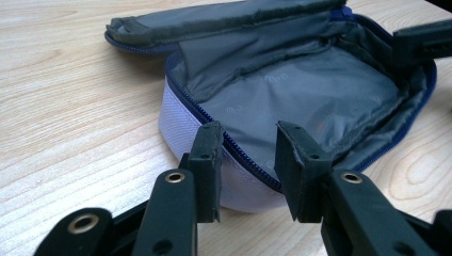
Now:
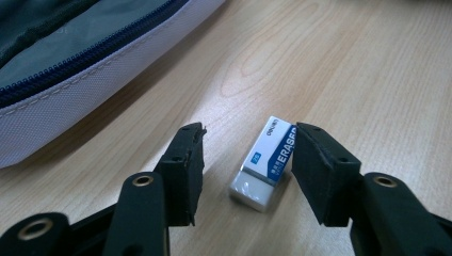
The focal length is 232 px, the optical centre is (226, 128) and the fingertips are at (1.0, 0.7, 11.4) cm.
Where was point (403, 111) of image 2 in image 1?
out of view
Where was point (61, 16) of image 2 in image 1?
[261, 64]
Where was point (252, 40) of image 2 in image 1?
[413, 148]
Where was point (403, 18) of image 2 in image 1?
out of view
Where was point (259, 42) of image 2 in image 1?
[420, 152]
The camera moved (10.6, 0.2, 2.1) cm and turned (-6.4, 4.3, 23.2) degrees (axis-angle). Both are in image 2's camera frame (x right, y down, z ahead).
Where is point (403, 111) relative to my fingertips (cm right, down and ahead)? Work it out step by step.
Same point in image 1: out of view, so can't triangulate
Depth ~ 13.2 cm
Right of the camera = (x - centre x) * depth / focal length = (403 - 226) * 13.2 / 232 = 10.1 cm
Down from the camera = (y - centre y) * depth / focal length = (111 - 128) * 13.2 / 232 = -1.0 cm
Offset = (right, down, depth) - fingertips = (10.1, -1.0, 13.2) - (1.0, 0.7, 11.4) = (9.1, -1.7, 1.8) cm
If I closed now, would that point be between the fingertips? no
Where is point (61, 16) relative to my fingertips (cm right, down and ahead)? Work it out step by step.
Same point in image 1: (261, 64)
Lens distortion: small
Without the rotation = (261, 64) rotated by (6.4, -4.3, -23.2) degrees = (211, 31)
Shift in x = 211 - 61 = 150 px
Pixels from centre = 211 - 226 = -15 px
Depth = (focal length * move right - pixels from centre * move ahead) / shift = (232 * 10.6 - (-15) * 2.1) / 150 = (2459.2 - (-31.5)) / 150 = 2490.7 / 150 = 16.6 cm
Right of the camera = (x - centre x) * depth / focal length = (61 - 226) * 16.6 / 232 = -11.8 cm
Down from the camera = (y - centre y) * depth / focal length = (16 - 128) * 16.6 / 232 = -8.0 cm
Offset = (right, down, depth) - fingertips = (-11.8, -8.0, 16.6) - (1.0, 0.7, 11.4) = (-12.8, -8.7, 5.2) cm
If I closed now, would that point be between the fingertips? no
